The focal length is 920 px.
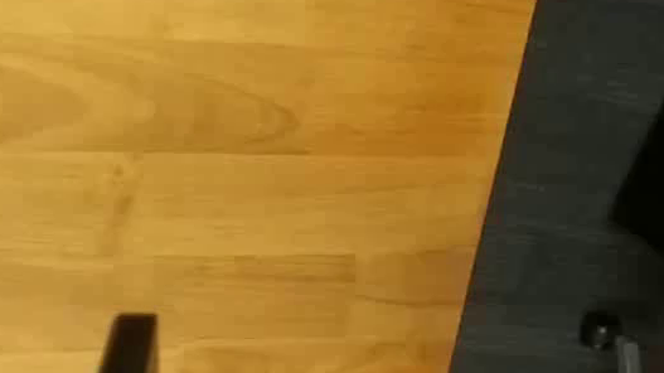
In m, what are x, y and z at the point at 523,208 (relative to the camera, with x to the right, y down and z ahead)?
(0.313, 0.038, 1.579)

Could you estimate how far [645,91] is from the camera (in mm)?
1571

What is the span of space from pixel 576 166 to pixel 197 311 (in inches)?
41.52

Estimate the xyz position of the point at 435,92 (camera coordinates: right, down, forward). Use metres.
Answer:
(0.069, -0.064, 0.652)

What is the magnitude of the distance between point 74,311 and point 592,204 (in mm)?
1168

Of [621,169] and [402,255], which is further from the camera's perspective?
[621,169]

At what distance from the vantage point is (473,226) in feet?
2.310

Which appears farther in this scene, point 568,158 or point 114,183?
point 568,158

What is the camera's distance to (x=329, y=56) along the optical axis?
61.6 cm

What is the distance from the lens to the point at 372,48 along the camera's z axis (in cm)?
62.3

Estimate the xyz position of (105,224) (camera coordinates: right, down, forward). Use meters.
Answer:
(-0.153, 0.026, 0.609)

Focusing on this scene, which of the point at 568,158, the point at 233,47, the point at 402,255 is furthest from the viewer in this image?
the point at 568,158

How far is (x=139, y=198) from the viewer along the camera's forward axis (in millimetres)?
610

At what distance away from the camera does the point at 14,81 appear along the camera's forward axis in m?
0.555

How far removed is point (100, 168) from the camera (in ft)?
1.946

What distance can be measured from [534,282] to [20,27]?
4.099ft

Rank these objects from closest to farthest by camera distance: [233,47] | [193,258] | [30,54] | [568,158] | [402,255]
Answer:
[30,54] → [233,47] → [193,258] → [402,255] → [568,158]

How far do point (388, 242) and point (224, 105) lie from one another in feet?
0.549

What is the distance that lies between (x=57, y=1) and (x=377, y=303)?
322 millimetres

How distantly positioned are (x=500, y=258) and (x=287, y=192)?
3.333 feet

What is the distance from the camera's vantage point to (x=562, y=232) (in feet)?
5.323

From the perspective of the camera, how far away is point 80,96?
0.571m

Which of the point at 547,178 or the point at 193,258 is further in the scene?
the point at 547,178
